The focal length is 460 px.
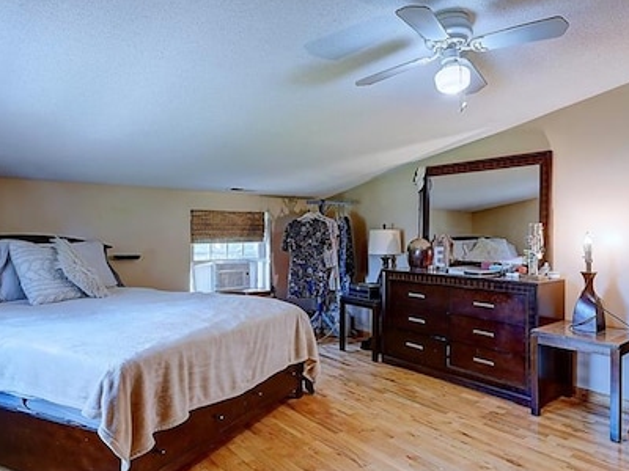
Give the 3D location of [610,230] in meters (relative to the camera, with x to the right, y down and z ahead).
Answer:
(2.19, -0.04, 3.15)

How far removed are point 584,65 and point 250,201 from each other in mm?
3733

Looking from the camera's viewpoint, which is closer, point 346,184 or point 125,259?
point 125,259

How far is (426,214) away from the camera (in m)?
4.53

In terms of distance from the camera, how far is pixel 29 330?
98.6 inches

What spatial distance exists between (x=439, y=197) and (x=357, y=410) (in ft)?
7.27

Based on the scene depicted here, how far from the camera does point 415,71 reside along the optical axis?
2623mm

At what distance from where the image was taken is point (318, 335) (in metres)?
5.36

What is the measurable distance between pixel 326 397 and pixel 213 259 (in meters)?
2.35

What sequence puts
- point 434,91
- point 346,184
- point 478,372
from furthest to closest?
point 346,184, point 478,372, point 434,91

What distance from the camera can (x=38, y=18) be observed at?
1912mm

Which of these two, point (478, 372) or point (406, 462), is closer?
point (406, 462)

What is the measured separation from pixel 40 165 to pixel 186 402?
237 centimetres

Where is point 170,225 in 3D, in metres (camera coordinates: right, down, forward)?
(-1.42, -0.11, 4.88)

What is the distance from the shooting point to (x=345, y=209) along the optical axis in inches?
223

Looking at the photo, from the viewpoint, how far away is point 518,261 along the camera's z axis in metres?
3.67

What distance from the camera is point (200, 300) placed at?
3.42m

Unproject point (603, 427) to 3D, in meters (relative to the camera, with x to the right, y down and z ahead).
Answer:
(1.84, 1.23, 2.74)

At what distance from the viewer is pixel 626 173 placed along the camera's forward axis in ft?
10.1

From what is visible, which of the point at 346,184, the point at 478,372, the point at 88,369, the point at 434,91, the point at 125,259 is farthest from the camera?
the point at 346,184

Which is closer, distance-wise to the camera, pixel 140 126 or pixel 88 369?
pixel 88 369

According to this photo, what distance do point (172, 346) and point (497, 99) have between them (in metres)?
2.60

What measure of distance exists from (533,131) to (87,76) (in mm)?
3159
